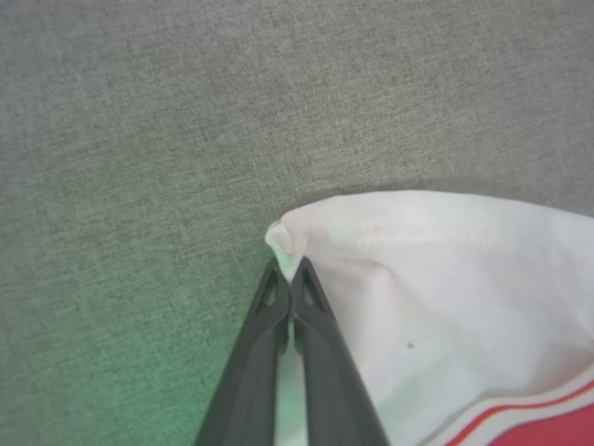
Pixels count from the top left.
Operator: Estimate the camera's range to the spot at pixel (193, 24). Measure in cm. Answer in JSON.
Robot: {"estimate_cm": 10.6}
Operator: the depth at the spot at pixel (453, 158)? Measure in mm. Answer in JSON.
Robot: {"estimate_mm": 117}
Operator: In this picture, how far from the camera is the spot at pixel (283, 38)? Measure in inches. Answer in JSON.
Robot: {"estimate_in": 4.3}
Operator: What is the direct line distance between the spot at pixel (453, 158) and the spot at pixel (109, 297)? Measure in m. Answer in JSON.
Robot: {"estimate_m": 0.136}
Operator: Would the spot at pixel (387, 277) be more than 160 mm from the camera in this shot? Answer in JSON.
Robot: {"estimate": false}
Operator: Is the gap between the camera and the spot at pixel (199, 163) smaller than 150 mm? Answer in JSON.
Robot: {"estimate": true}
